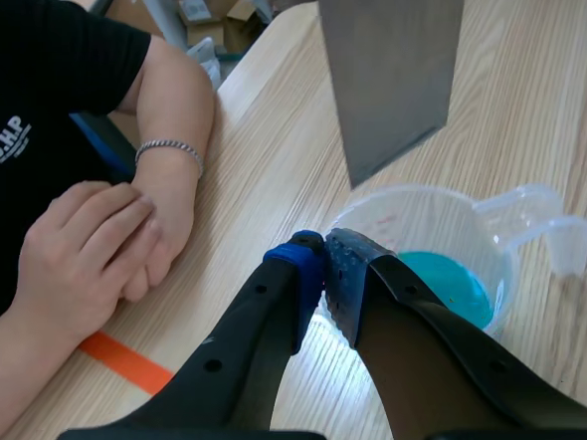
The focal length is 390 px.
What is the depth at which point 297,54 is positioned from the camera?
501 millimetres

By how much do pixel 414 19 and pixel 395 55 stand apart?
0.034 ft

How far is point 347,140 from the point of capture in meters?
0.131

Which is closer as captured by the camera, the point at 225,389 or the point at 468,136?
the point at 225,389

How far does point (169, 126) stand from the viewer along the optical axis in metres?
0.392

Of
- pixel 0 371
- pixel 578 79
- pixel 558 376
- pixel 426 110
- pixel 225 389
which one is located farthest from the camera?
pixel 578 79

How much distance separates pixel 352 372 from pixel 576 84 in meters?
0.296

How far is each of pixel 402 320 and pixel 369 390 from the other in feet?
0.561

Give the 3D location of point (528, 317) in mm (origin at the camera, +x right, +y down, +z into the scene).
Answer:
(139, 57, 227)

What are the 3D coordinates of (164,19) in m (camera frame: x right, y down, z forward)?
(-0.631, -0.983, 1.930)

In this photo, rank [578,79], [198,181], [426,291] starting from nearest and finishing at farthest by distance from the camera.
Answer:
[426,291]
[578,79]
[198,181]

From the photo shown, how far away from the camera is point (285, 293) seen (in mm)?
91

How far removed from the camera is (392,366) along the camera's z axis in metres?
0.090

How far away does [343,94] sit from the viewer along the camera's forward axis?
0.401ft

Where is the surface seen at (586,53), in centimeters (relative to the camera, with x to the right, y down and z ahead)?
(25.3, -14.4, 33.9)

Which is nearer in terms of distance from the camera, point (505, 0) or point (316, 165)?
point (316, 165)

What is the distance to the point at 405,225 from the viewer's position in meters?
0.223

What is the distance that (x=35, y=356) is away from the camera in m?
0.291

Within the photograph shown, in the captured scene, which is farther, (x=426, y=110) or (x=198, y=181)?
(x=198, y=181)

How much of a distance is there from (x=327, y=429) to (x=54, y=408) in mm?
223

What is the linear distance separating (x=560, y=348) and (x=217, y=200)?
0.294 m

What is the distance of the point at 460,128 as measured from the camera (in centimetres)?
33.4

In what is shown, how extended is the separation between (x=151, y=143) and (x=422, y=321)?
13.61 inches
